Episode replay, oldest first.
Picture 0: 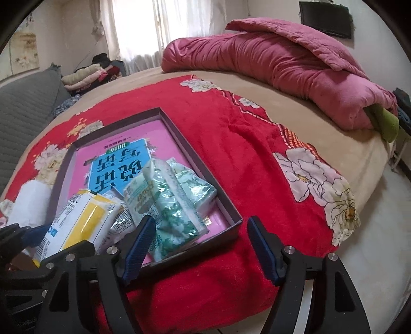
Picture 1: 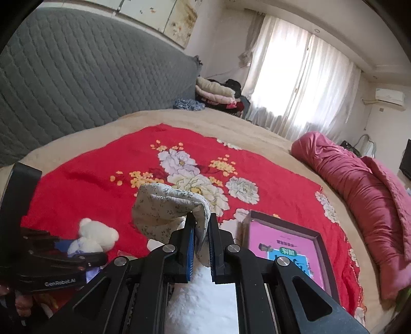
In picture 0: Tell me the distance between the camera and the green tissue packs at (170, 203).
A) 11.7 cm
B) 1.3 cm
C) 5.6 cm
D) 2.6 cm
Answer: A
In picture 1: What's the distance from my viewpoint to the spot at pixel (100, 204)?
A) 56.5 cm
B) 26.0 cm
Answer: B
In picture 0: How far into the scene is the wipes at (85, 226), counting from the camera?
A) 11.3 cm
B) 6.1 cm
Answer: A
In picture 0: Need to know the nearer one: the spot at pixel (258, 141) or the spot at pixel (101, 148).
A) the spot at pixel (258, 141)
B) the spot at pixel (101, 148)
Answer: A
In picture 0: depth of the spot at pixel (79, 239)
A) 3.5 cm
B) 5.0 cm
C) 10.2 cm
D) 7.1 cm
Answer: C
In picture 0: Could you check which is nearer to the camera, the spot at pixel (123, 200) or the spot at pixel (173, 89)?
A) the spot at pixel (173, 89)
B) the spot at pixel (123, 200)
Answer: B
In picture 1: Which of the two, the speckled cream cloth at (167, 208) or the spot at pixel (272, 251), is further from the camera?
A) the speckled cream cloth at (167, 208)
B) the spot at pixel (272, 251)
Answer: B
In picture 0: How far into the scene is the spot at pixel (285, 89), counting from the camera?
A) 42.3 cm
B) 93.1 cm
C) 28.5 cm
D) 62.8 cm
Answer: A
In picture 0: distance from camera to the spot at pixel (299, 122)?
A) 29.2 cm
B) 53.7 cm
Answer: A
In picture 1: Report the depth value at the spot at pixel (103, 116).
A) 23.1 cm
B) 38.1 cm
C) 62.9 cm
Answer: C
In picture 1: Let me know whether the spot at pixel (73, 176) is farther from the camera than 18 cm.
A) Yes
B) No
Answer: A
